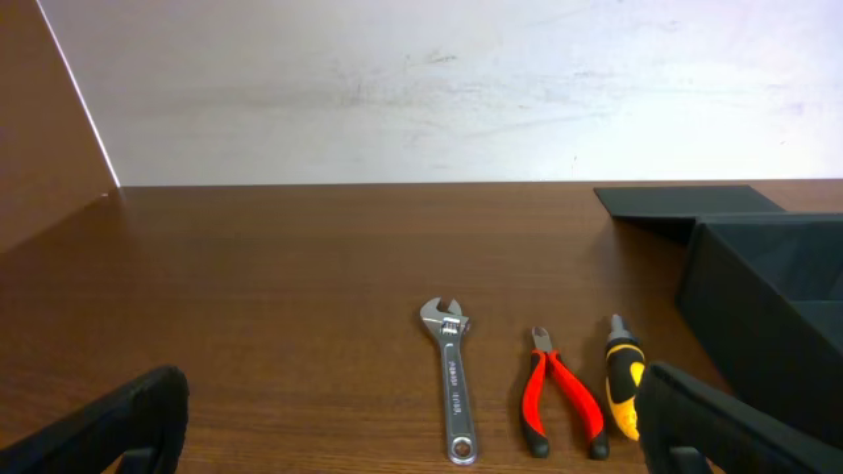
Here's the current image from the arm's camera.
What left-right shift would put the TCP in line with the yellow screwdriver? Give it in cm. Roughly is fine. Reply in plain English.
14 centimeters to the right, more or less.
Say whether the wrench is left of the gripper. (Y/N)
N
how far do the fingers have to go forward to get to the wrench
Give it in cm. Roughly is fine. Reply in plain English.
Still 21 centimeters.
